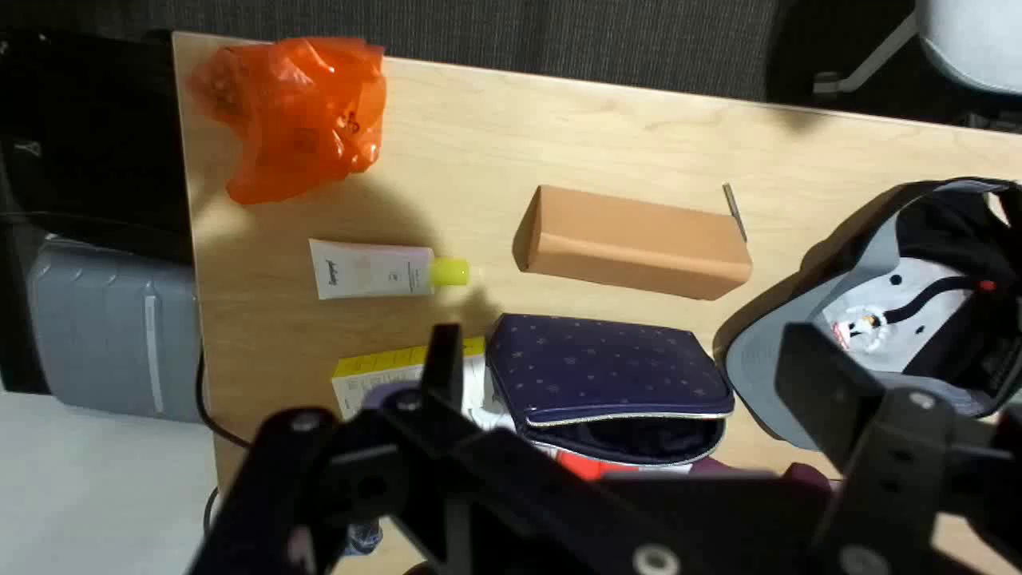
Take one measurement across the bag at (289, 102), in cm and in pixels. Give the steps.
Real size ~ 10.3 cm
Edges: (282, 41), (301, 192)
Size in the image = sqrt((301 - 282)**2 + (192 - 41)**2) = 152 px
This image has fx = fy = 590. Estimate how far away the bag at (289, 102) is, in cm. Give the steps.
Depth = focal length * real size / size in the image = 590 * 10.3 / 152 = 40.0 cm
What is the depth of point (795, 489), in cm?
9.6
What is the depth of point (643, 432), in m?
0.431
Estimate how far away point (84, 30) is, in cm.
112.1
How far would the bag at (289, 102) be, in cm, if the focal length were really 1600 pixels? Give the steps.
Depth = focal length * real size / size in the image = 1600 * 10.3 / 152 = 108.4 cm
